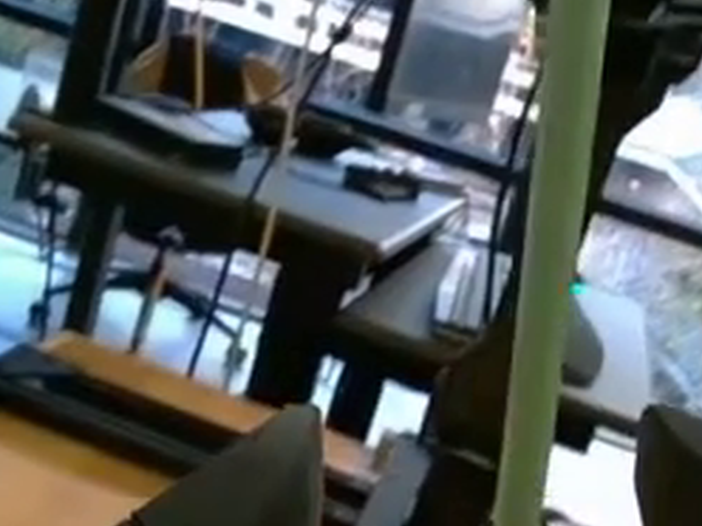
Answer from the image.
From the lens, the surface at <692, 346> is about 3.3 metres away.
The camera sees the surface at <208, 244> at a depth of 1.0 metres.
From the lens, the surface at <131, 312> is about 3.0 metres away.
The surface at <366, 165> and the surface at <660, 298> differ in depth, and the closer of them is the surface at <366, 165>.
